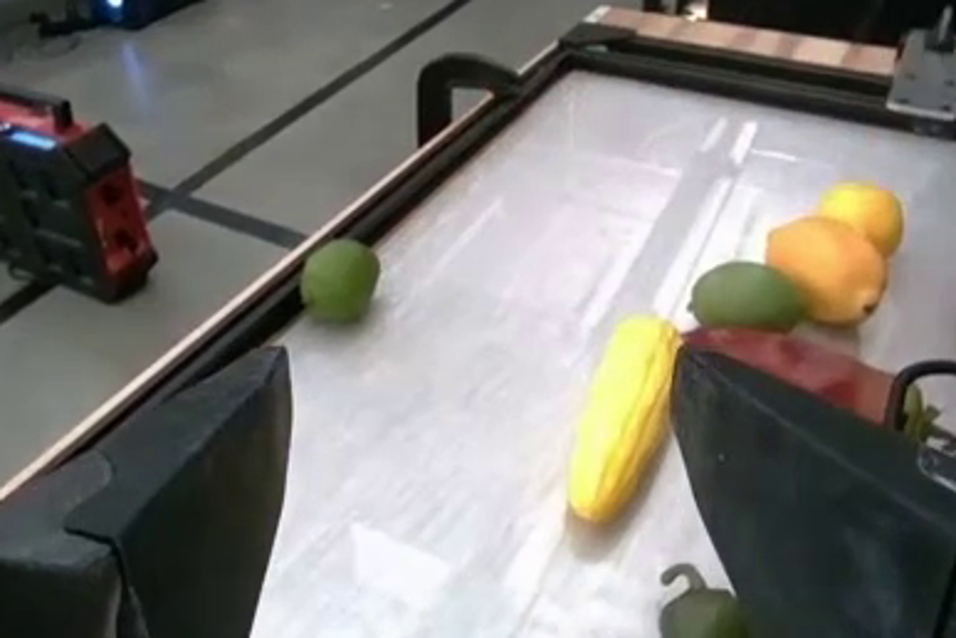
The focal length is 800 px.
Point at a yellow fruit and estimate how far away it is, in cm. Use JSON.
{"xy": [826, 255], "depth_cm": 45.1}
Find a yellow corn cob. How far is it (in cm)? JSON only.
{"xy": [628, 396], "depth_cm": 38.8}
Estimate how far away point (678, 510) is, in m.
0.373
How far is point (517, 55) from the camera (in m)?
2.852
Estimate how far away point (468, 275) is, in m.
0.527
